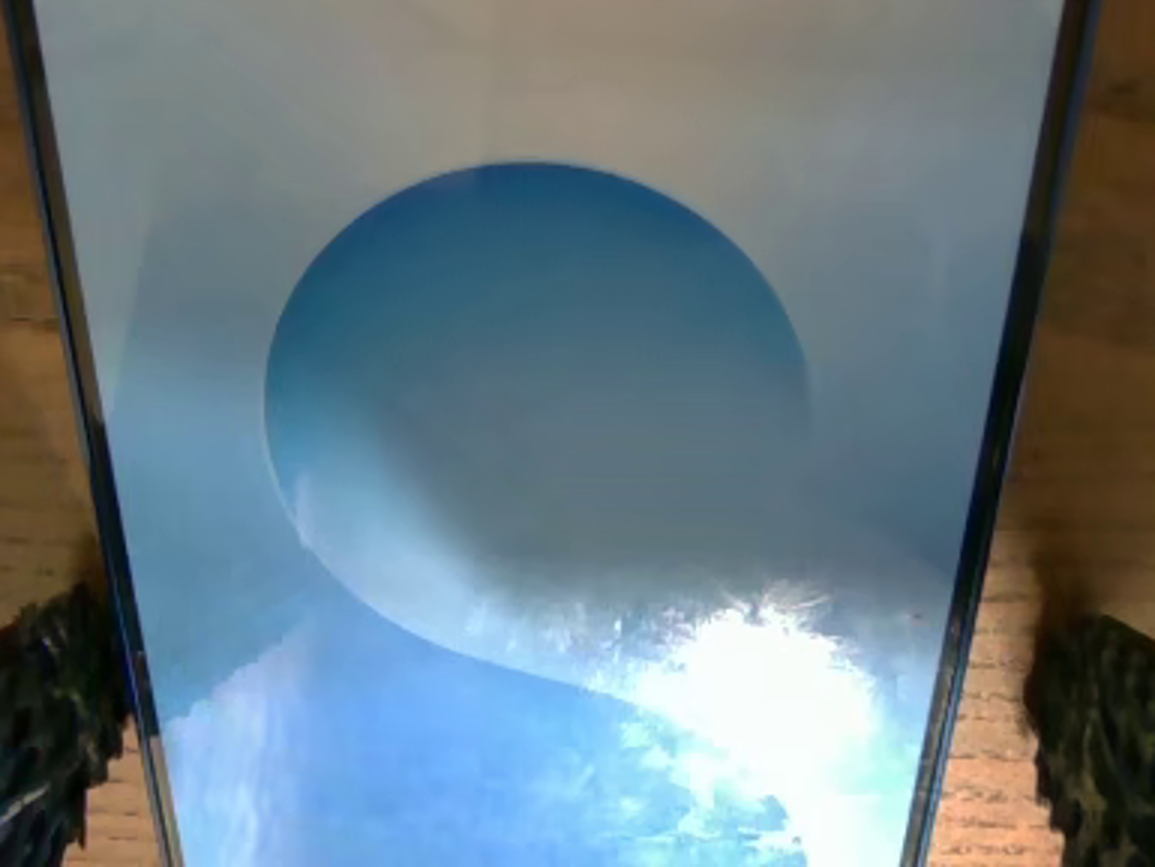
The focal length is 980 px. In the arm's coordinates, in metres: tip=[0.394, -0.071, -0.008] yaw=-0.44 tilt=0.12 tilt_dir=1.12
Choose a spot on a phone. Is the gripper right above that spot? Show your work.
Phone: pixel (547, 82)
Spot straight below the gripper: (567, 672)
Error right in the picture ≈ -0.003 m
Error up in the picture ≈ 0.057 m
Picture right, in the arm's axes = (cos(yaw), sin(yaw)) = (cos(-0.44), sin(-0.44)) = (0.905, -0.426)
Picture up, in the arm's axes = (-sin(yaw), cos(yaw)) = (0.426, 0.905)
Move = error right × picture right + error up × picture up = -0.003 × (0.905, -0.426) + 0.057 × (0.426, 0.905) = (0.022, 0.053) m
Target = tip + move = (0.394, -0.071) + (0.022, 0.053) = (0.416, -0.018) m
Distance to move = √(0.022² + 0.053²) = 0.057 m
Lined up (within 0.02 m)? 0.057 ≥ 0.02, so no
